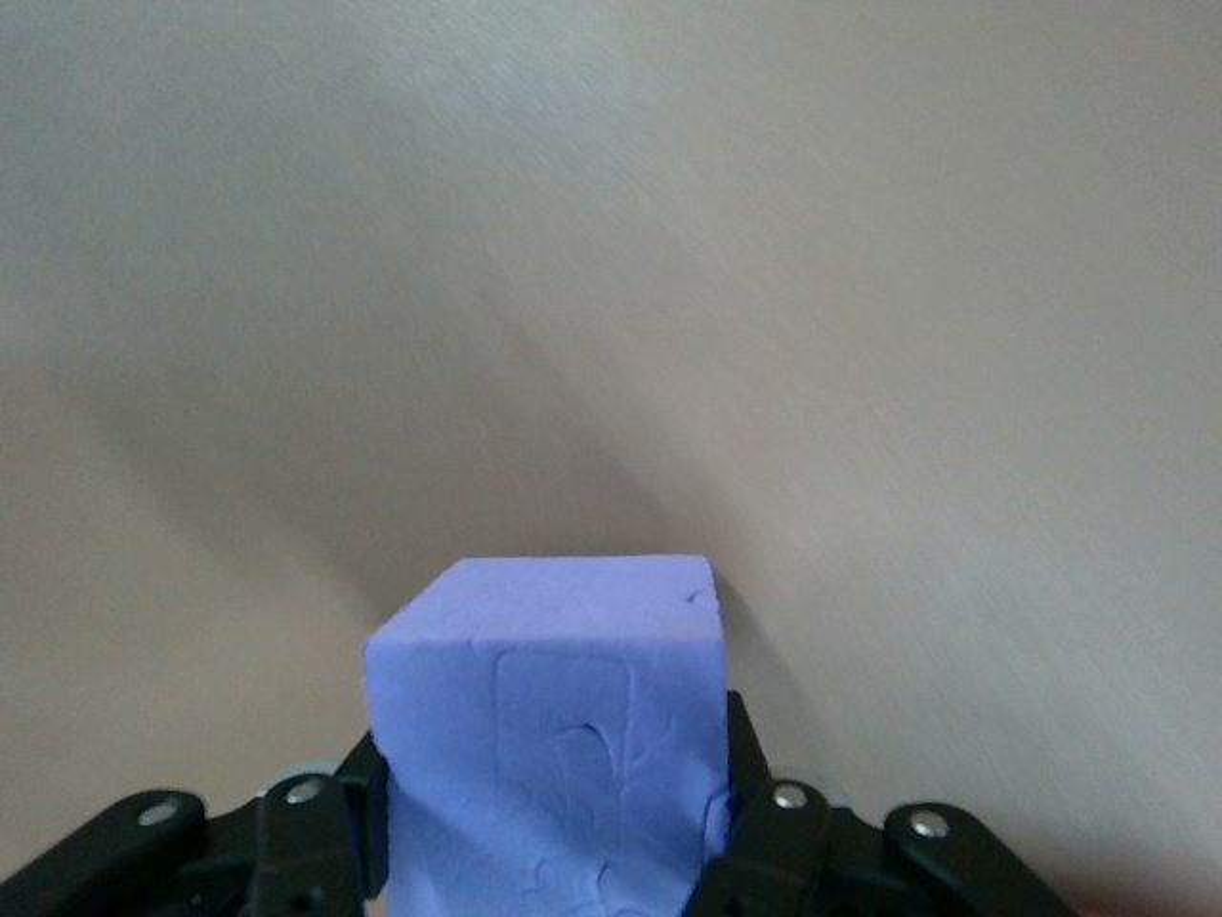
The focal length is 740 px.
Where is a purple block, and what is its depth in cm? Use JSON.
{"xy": [545, 692], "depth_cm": 11.9}
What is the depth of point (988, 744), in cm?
18.7
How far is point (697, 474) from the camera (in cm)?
18.8
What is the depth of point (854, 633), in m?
0.188
